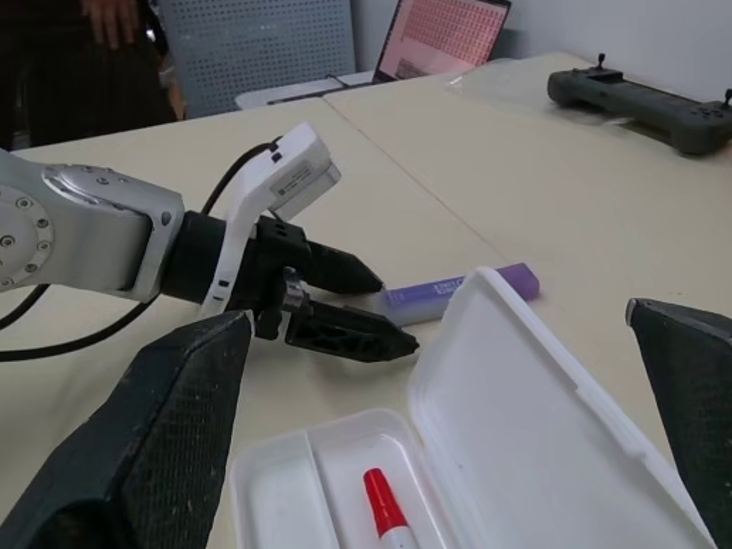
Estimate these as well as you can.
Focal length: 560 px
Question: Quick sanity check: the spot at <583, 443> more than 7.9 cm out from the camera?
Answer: yes

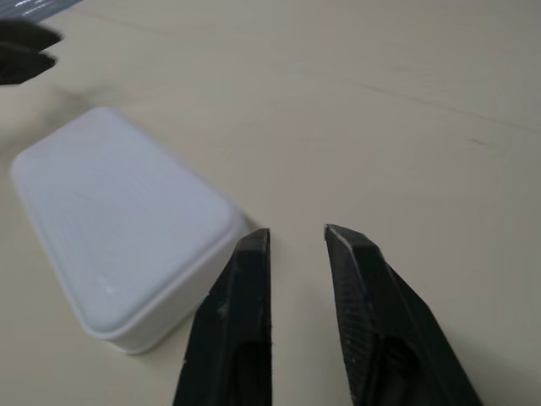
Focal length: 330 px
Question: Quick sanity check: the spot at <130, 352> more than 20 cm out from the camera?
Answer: no

